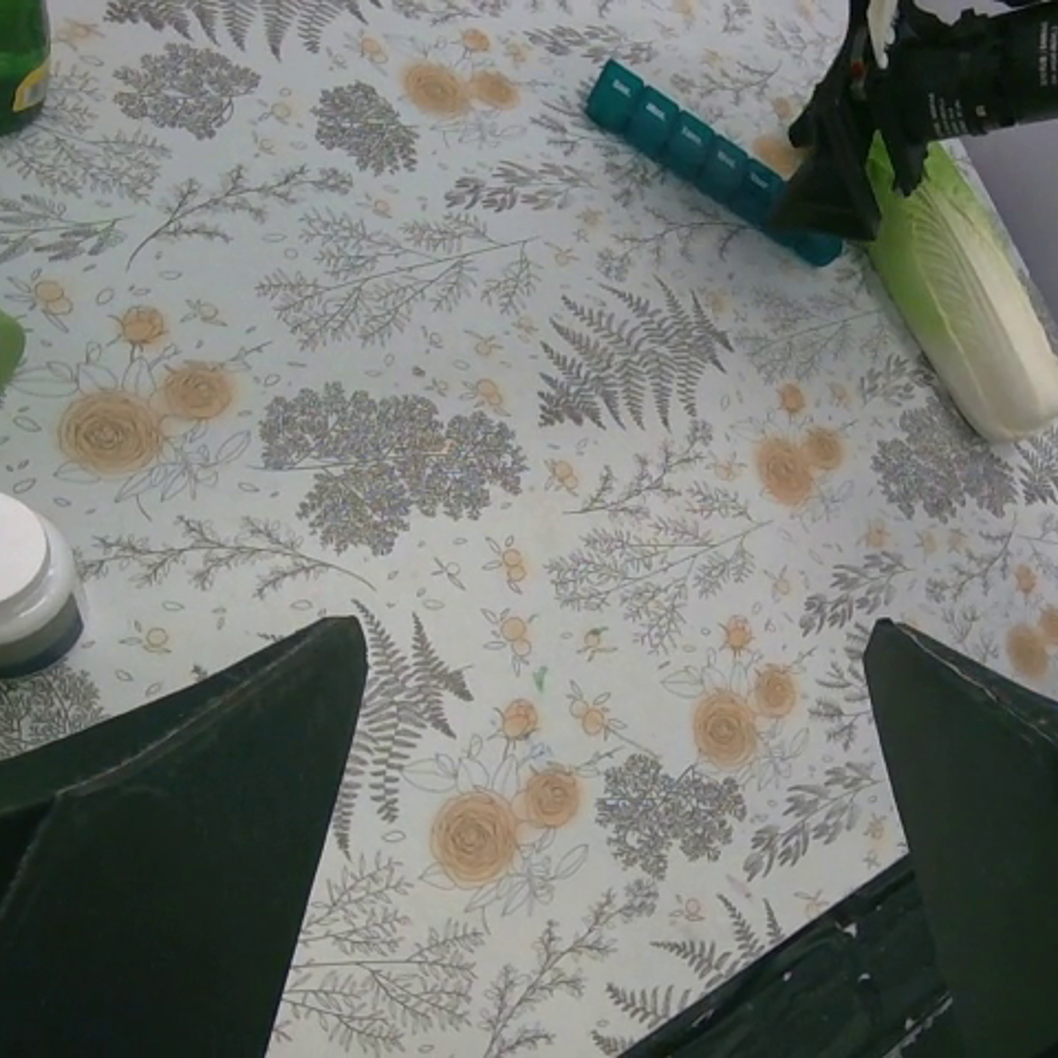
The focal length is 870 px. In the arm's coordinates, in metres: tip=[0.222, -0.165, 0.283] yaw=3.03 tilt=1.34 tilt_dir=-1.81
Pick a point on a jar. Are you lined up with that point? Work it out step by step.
Jar: at (7, 571)
Where the gripper would land if it went straight down: (324, 807)
Offset right in the image ≈ -0.119 m
Offset up in the image ≈ 0.052 m
Image right, in the arm's axes = (cos(yaw), sin(yaw)) = (cos(3.03), sin(3.03)) = (-0.994, 0.111)
Image up, in the arm's axes = (-sin(yaw), cos(yaw)) = (-0.111, -0.994)
Move = offset right × image right + offset up × image up = -0.119 × (-0.994, 0.111) + 0.052 × (-0.111, -0.994) = (0.113, -0.065) m
Target = tip + move = (0.222, -0.165) + (0.113, -0.065) = (0.335, -0.230) m
Length of the move = √(0.113² + (-0.065)²) = 0.130 m
Lined up (within 0.02 m)? 0.130 ≥ 0.02, so no
